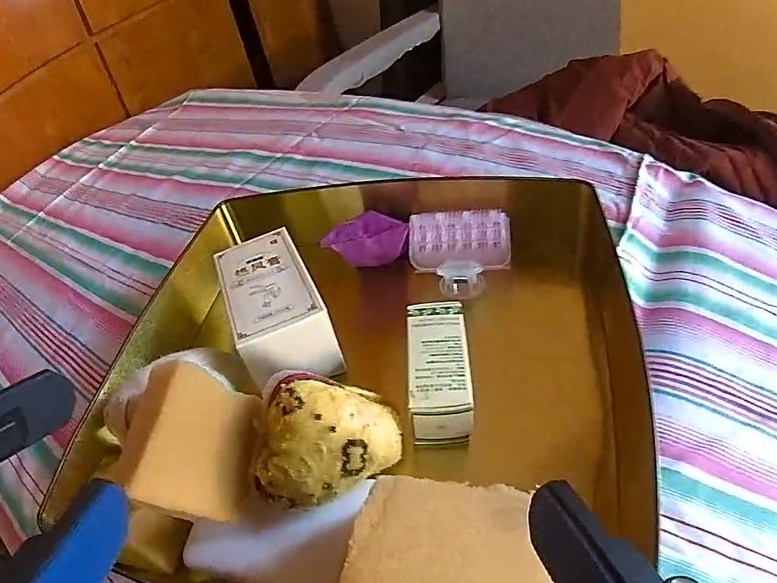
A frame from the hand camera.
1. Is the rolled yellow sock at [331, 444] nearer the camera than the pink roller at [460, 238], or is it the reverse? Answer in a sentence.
Out of the rolled yellow sock at [331, 444] and the pink roller at [460, 238], closest to the camera is the rolled yellow sock.
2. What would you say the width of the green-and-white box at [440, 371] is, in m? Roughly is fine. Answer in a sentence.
Side to side, the width of the green-and-white box at [440, 371] is about 0.03 m.
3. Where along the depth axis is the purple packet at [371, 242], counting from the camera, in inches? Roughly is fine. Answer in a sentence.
In this image, the depth of the purple packet at [371, 242] is roughly 12 in.
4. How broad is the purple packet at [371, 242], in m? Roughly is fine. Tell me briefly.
Edge to edge, the purple packet at [371, 242] spans 0.04 m.
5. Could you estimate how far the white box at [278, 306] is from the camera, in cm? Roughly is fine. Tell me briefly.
The depth of the white box at [278, 306] is 27 cm.
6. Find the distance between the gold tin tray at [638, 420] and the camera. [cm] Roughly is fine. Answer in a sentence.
The depth of the gold tin tray at [638, 420] is 19 cm.
